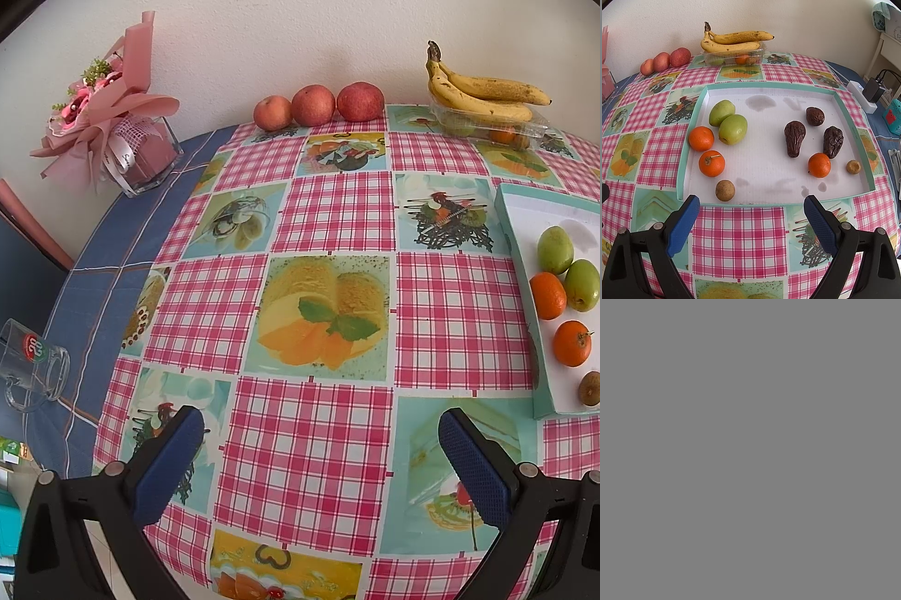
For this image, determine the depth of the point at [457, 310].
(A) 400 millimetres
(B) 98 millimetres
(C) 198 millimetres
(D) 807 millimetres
C

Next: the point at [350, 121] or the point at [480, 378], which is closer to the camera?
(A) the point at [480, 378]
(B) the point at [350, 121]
A

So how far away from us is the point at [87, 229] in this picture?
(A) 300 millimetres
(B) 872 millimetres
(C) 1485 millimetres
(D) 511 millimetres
D

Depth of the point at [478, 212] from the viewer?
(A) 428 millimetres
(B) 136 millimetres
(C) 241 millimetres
C

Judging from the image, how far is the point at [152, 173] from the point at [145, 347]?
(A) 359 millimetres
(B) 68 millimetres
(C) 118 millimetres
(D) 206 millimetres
A

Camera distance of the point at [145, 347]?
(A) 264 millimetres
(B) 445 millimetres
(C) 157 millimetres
A

